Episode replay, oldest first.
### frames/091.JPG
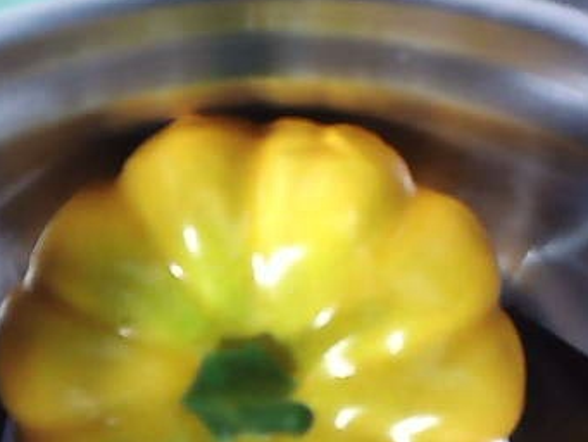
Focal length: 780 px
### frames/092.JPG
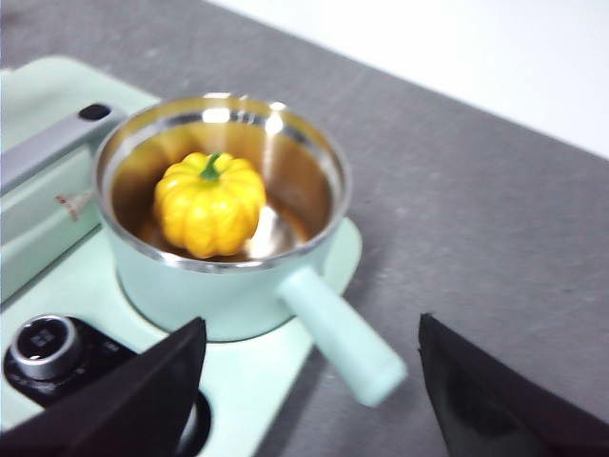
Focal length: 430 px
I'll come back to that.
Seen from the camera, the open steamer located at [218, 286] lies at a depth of 24 cm.
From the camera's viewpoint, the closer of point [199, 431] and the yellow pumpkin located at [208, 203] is point [199, 431].
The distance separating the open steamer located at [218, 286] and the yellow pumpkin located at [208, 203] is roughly 8 cm.
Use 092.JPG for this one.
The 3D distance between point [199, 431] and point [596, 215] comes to 52 cm.
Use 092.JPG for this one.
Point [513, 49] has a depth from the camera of 59 cm.
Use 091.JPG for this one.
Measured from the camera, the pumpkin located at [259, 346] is 11 cm away.
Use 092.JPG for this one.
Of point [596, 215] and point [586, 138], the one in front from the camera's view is point [596, 215].
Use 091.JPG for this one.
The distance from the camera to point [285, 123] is 12 cm.
